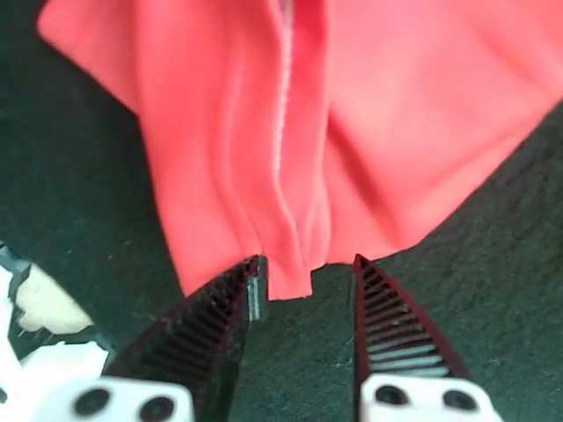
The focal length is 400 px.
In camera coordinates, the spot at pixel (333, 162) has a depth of 15.4 cm.
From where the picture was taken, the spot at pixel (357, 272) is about 12.2 cm away.
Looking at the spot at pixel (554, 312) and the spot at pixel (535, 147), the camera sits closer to the spot at pixel (535, 147).
